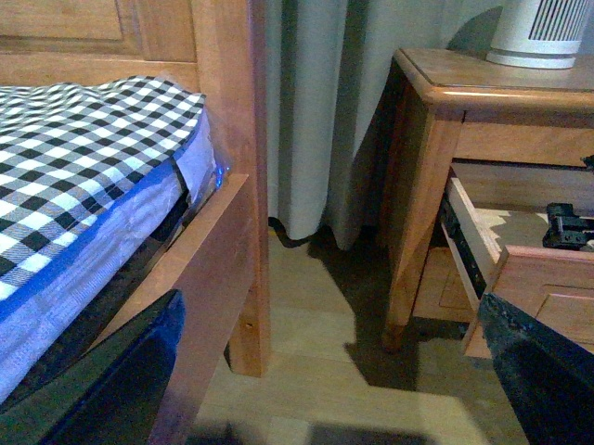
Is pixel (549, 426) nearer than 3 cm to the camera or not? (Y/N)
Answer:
N
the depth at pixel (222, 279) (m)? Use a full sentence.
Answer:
The distance between the lens and pixel (222, 279) is 0.364 m.
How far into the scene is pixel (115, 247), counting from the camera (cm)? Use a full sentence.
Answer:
Pixel (115, 247) is at a depth of 23.9 cm.
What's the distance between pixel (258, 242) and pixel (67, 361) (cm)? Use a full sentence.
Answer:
The actual distance between pixel (258, 242) and pixel (67, 361) is close to 29.9 cm.
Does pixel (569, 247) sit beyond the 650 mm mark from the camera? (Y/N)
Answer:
N
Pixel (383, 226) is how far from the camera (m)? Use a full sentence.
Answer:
The camera is separated from pixel (383, 226) by 0.884 m.
